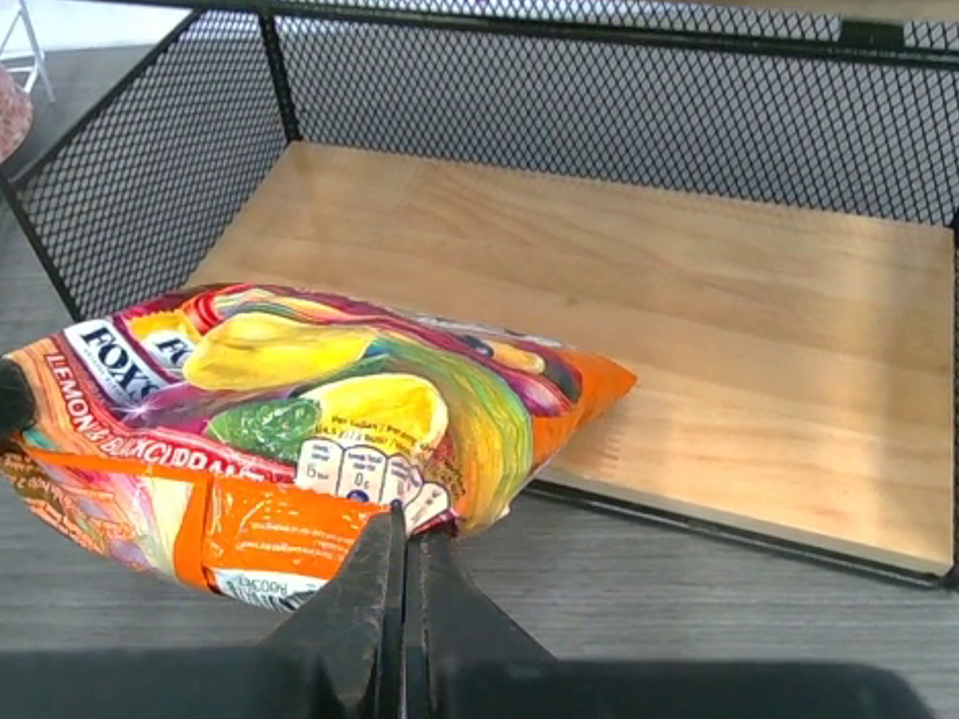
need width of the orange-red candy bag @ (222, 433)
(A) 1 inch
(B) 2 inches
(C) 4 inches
C
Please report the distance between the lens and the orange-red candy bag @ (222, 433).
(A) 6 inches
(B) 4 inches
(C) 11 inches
A
